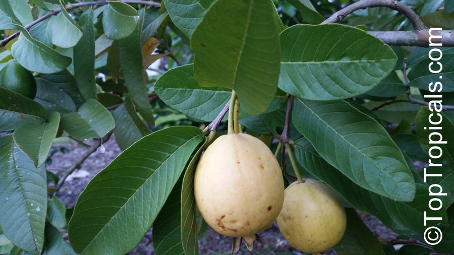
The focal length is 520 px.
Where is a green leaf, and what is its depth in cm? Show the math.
Position in the image: (372, 200)
Edges: (296, 156), (447, 239)
Span in pixels = √((447 - 296)² + (239 - 156)²) = 172 px
Real span ≈ 14.4 cm
Distance from the camera = focal length × real span / span in pixels = 520 × 14.4 / 172 = 43.5 cm
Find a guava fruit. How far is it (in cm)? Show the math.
Position in the image: (238, 186)
Edges: (233, 133), (243, 236)
Span in pixels = √((243 - 233)² + (236 - 133)²) = 103 px
Real span ≈ 6.7 cm
Distance from the camera = focal length × real span / span in pixels = 520 × 6.7 / 103 = 33.8 cm
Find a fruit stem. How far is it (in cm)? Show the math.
Position in the image: (231, 113)
Edges: (230, 133), (233, 90)
Span in pixels = √((233 - 230)² + (133 - 90)²) = 43 px
Real span ≈ 3.0 cm
Distance from the camera = focal length × real span / span in pixels = 520 × 3.0 / 43 = 36.3 cm
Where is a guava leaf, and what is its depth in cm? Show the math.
Position in the image: (355, 146)
Edges: (295, 99), (413, 193)
Span in pixels = √((413 - 295)² + (193 - 99)²) = 151 px
Real span ≈ 11.2 cm
Distance from the camera = focal length × real span / span in pixels = 520 × 11.2 / 151 = 38.6 cm
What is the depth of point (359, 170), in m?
0.375
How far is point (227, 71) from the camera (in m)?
0.311
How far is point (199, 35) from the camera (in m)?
0.291
